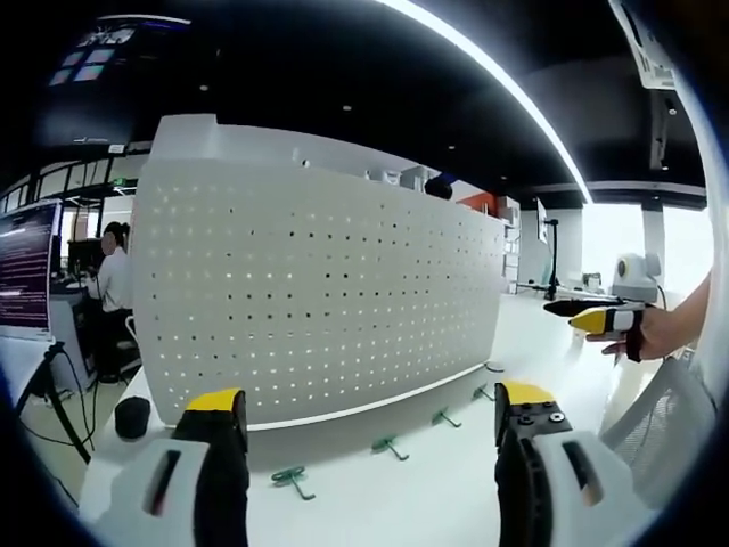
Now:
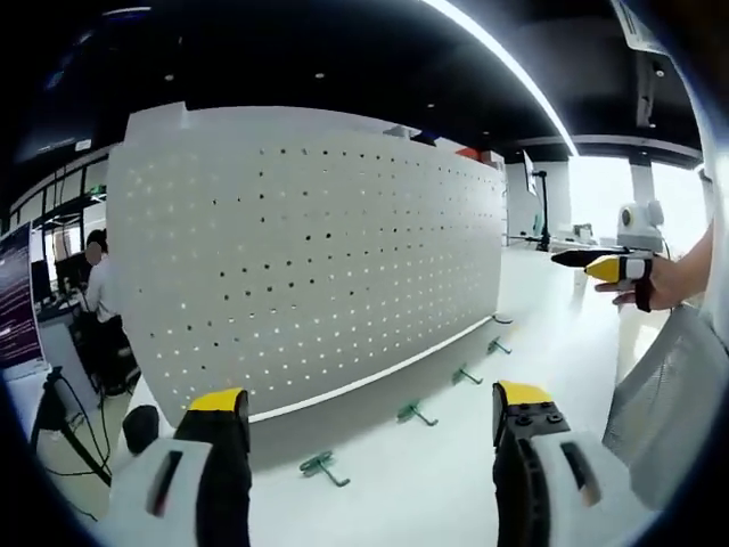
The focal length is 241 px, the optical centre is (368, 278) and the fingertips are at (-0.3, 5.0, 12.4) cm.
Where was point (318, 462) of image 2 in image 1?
[290, 475]
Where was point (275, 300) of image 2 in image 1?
[274, 326]
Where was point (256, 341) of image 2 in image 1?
[252, 360]
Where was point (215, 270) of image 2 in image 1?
[224, 292]
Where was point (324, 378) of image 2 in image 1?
[309, 403]
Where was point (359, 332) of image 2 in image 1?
[347, 366]
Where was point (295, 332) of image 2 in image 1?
[288, 357]
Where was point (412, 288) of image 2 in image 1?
[404, 332]
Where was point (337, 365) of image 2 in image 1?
[323, 393]
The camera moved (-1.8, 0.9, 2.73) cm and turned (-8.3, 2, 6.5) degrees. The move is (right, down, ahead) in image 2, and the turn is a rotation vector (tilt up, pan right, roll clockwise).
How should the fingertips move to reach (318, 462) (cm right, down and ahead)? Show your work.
Match in image 1: (290, 475)
Lens distortion: too large to triangulate
Estimated depth: about 20.1 cm
Right of the camera: about -5.3 cm
Down from the camera: about 19.9 cm
Offset = (right, down, depth) - fingertips = (-5.3, 19.9, 20.1) - (-0.3, 5.0, 12.4) = (-5.0, 14.9, 7.7) cm
Is that point where the fingertips would close? no
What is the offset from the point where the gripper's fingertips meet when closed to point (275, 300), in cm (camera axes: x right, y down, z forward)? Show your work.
Match in image 1: (274, 326)
Lens distortion: small
With the camera's turn undone = (274, 326) rotated by (8.3, -2, -6.5) degrees = (270, 302)
Parallax in x = 270 - 275 = -5 px, too small to triangulate
Estimated depth: about 26.1 cm
Right of the camera: about -10.7 cm
Down from the camera: about 2.5 cm
Offset = (right, down, depth) - fingertips = (-10.7, 2.5, 26.1) - (-0.3, 5.0, 12.4) = (-10.4, -2.5, 13.7) cm
Is that point where the fingertips would close? no
